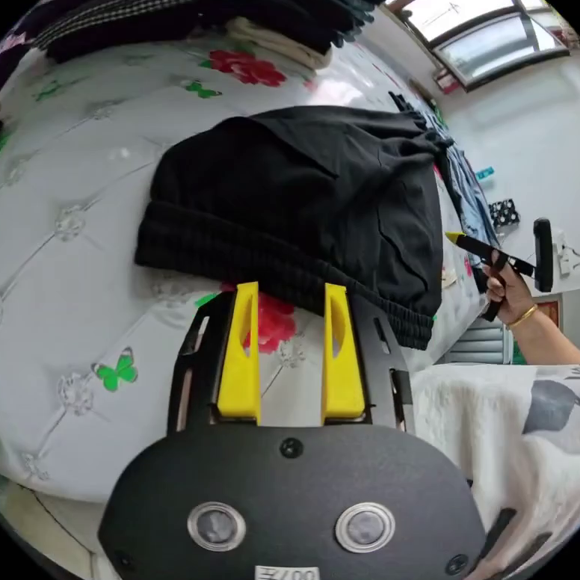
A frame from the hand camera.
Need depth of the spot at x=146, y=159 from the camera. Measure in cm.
18.2 cm

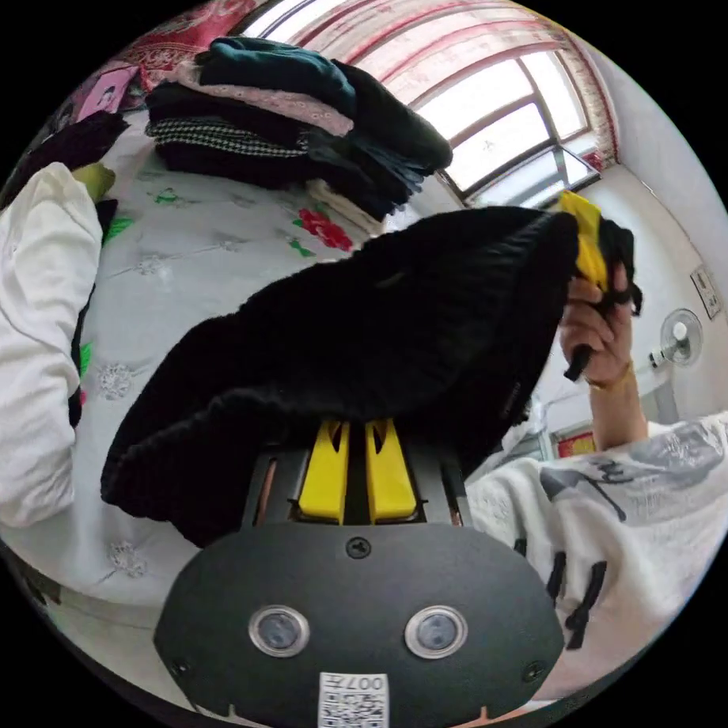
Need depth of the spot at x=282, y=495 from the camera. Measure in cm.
6.0 cm

